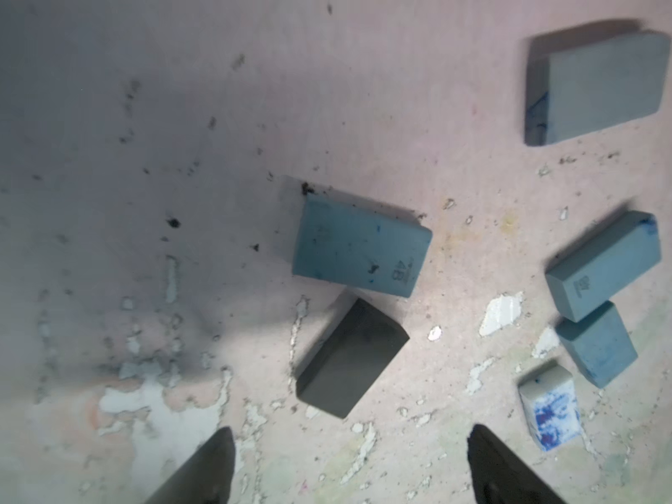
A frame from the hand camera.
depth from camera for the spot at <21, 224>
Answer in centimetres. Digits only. 8.2
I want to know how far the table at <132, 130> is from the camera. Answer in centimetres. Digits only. 8.0
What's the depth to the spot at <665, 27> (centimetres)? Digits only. 9.2
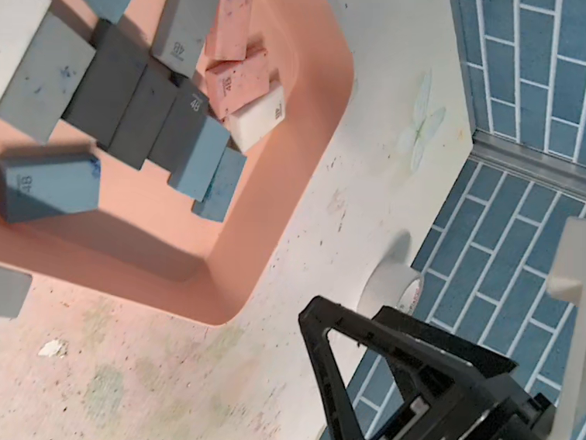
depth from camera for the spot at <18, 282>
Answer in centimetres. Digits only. 24.7
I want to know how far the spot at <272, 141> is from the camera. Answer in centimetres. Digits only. 36.9
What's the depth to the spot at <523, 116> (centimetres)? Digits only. 73.5
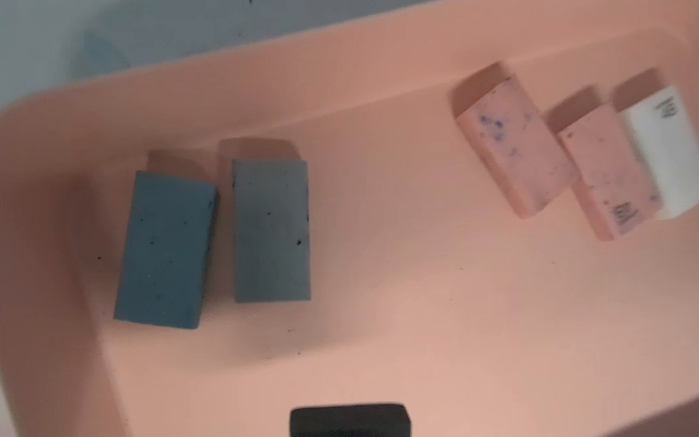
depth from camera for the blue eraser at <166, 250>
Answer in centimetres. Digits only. 13.8
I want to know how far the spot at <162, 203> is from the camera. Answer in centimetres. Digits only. 13.9
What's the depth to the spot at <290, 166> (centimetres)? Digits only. 14.6
